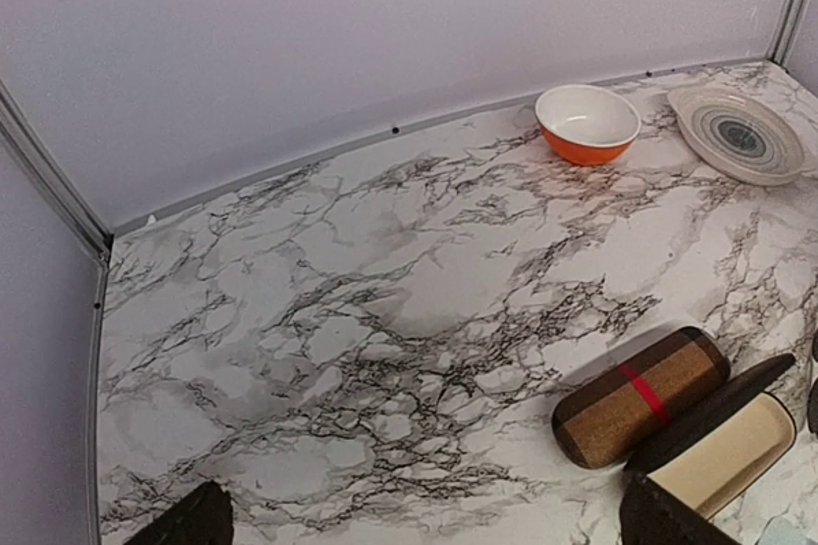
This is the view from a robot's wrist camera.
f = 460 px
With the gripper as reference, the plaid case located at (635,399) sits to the right.
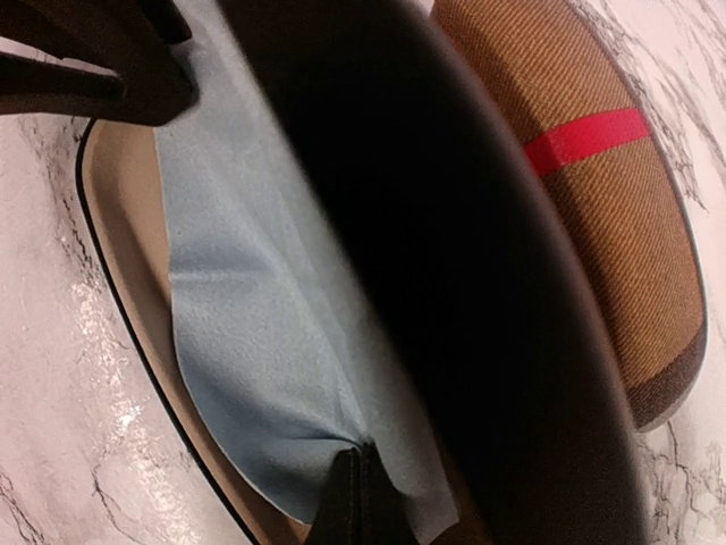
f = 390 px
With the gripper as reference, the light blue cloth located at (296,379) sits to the left.
